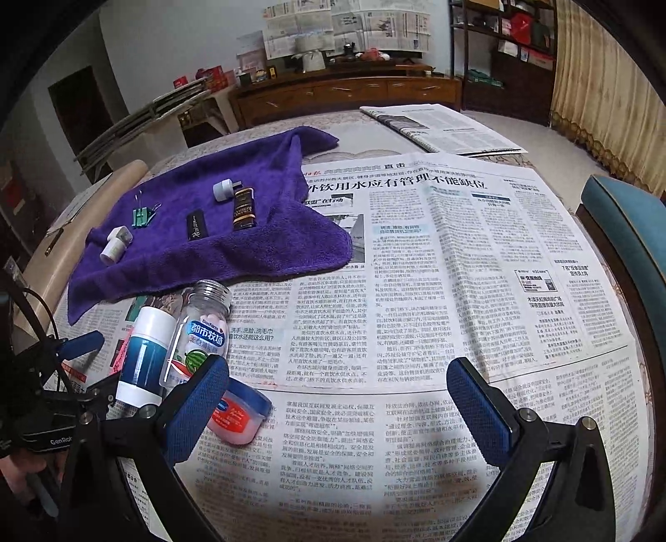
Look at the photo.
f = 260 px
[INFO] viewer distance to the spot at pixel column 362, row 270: 191 mm
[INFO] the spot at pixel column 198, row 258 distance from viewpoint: 184 mm
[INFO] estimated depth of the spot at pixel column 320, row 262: 196 mm
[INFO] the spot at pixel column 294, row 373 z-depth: 151 mm
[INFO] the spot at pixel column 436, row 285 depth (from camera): 175 mm
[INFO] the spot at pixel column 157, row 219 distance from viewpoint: 286 mm
